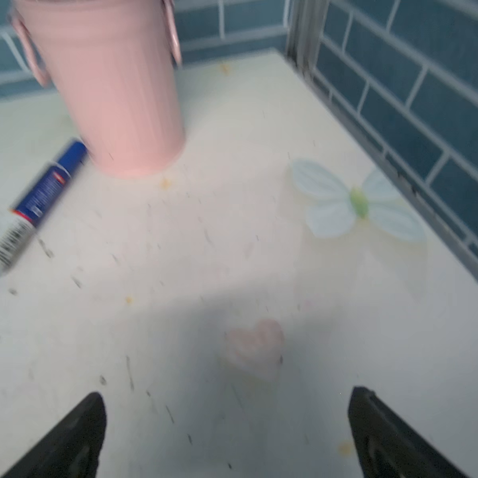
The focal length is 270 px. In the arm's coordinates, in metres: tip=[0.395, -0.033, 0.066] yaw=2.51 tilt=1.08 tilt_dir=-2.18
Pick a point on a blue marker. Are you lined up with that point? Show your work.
Blue marker: pixel (28, 211)
Where the gripper would land, going straight down: (225, 420)
Offset right in the picture: about -0.145 m
Offset up in the picture: about 0.126 m
Picture right, in the arm's axes = (cos(yaw), sin(yaw)) = (cos(2.51), sin(2.51)) = (-0.807, 0.590)
Picture up, in the arm's axes = (-sin(yaw), cos(yaw)) = (-0.590, -0.807)
Move = offset right * picture right + offset up * picture up = -0.145 * (-0.807, 0.590) + 0.126 * (-0.590, -0.807) = (0.043, -0.187) m
Goal = tip + move = (0.395, -0.033) + (0.043, -0.187) = (0.438, -0.220) m
Length of the move = sqrt(0.043^2 + (-0.187)^2) = 0.192 m
Lined up (within 0.02 m)? 0.192 >= 0.02, so no
